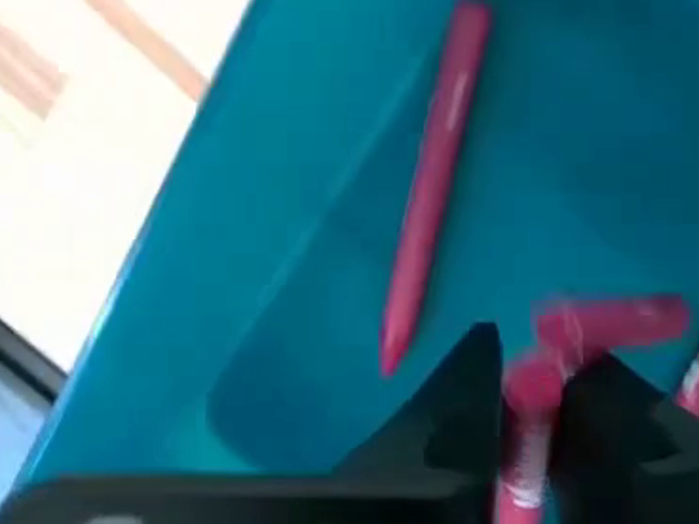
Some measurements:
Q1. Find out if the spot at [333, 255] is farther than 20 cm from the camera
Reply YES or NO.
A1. NO

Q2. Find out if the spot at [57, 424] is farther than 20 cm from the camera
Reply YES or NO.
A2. NO

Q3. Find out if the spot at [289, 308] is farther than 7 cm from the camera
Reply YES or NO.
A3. YES

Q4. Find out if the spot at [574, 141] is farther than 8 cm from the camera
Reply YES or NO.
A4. YES

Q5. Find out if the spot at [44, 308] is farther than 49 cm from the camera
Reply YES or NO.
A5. NO

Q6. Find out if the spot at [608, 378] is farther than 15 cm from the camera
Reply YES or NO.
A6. NO

